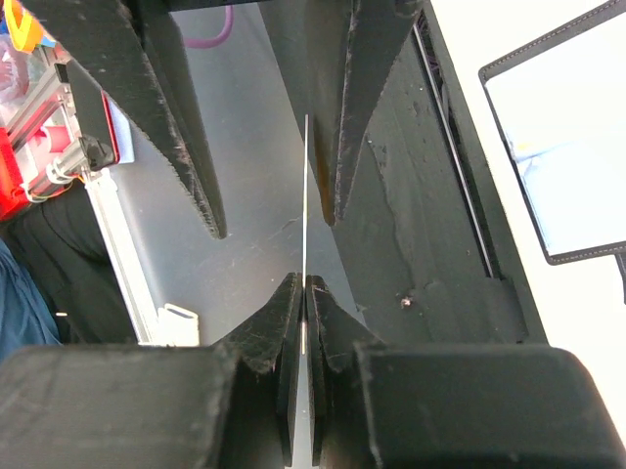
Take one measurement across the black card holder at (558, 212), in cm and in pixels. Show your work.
True size ~ 16.4 cm
Edge pixels: (552, 31), (552, 264)
Size in the image = 264 - 31 = 233 px
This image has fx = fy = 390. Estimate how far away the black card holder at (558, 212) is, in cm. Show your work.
Distance from the camera = focal length * true size / size in the image = 390 * 16.4 / 233 = 27.5 cm
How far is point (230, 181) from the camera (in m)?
0.464
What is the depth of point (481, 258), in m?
0.322
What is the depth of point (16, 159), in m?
0.745
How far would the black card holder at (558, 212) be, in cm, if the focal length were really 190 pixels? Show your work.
Distance from the camera = focal length * true size / size in the image = 190 * 16.4 / 233 = 13.4 cm
